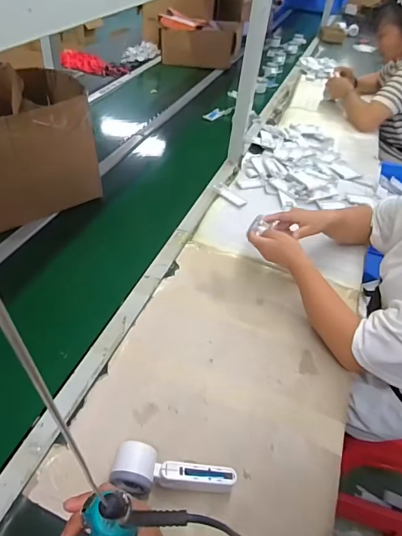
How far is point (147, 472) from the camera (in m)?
0.48
